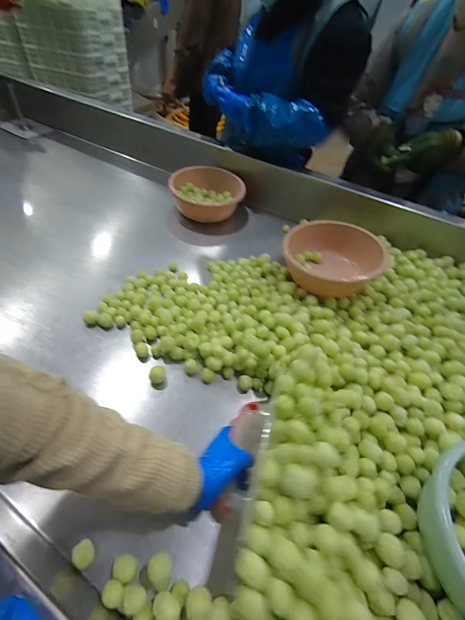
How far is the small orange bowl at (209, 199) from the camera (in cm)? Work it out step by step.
Endpoints: (169, 189), (246, 189)
Real span ≈ 25.5 cm
Apparent span = 246 - 169 = 77 px
Focal length ≈ 280 px
Distance from the camera = focal length · real span / apparent span = 280 · 25.5 / 77 = 92.7 cm
